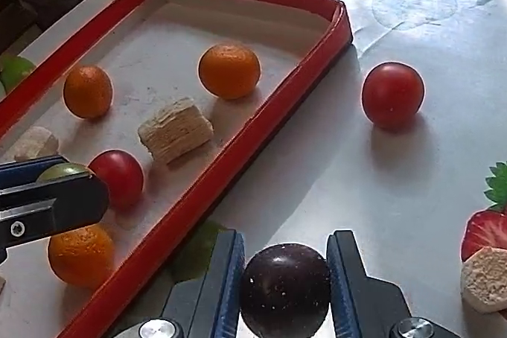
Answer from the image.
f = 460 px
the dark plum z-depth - 108 mm.
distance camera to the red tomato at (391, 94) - 220 mm.
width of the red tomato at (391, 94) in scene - 31 mm.
